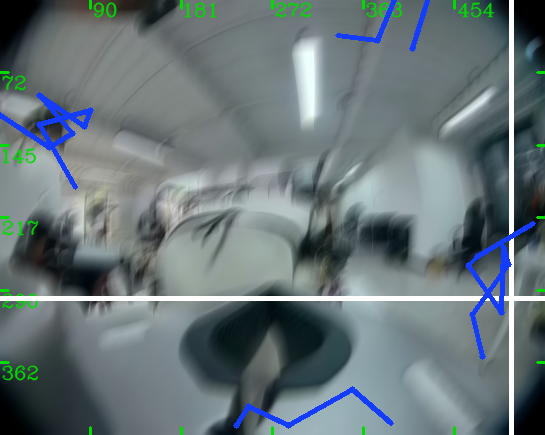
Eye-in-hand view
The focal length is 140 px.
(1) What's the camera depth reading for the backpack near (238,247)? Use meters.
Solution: 0.19 metres
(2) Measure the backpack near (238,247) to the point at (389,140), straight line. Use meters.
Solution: 4.02 metres
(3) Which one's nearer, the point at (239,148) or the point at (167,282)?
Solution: the point at (167,282)
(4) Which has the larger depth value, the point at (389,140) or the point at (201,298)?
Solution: the point at (389,140)
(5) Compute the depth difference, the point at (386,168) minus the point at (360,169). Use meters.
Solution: -1.41 metres
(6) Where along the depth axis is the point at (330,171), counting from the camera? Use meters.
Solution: 4.25 metres
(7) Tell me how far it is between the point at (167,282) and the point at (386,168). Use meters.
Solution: 4.17 metres
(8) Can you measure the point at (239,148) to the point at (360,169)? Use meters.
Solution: 3.93 metres
